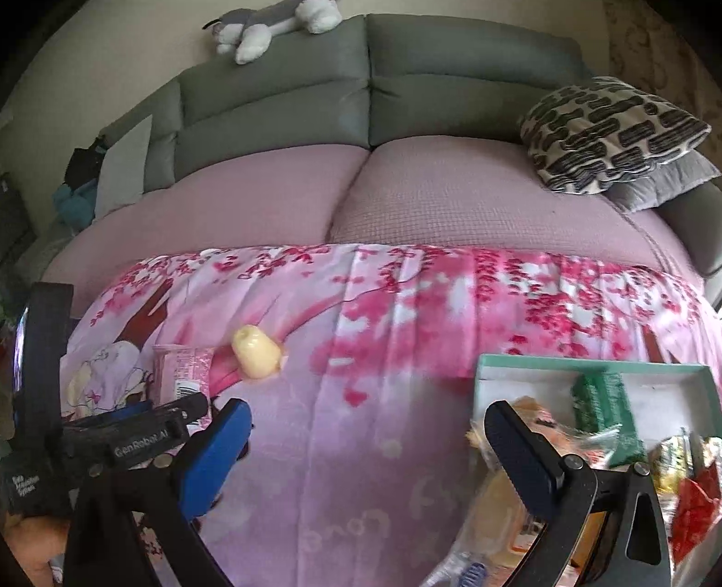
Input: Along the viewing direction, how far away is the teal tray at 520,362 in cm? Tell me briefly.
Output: It's about 16.5 centimetres away.
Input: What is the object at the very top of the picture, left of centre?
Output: A grey and white plush toy
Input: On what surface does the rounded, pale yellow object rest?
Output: A pink and lilac floral cloth
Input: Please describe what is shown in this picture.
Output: Black gripper jaws with blue pads are held over a floral cloth bearing a pale yellow object, a pink packet and a tray of packaged items, with a grey and pink sofa behind.
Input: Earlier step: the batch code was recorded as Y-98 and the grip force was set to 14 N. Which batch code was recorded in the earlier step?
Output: The recorded batch code was Y-98.
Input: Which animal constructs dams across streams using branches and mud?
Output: The beaver
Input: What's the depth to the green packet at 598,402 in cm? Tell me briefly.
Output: Close to 12.9 centimetres.
